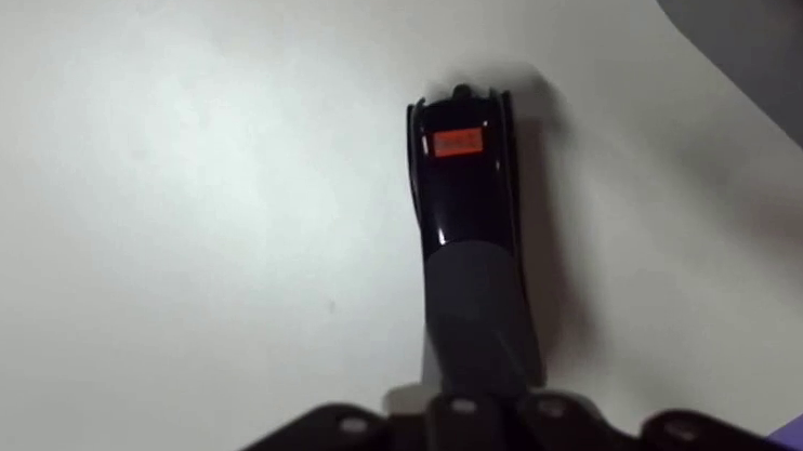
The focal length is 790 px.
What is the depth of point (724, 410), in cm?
30.0
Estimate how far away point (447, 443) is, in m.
0.116
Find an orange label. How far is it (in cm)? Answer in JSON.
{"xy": [459, 142], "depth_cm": 25.2}
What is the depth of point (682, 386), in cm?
30.0
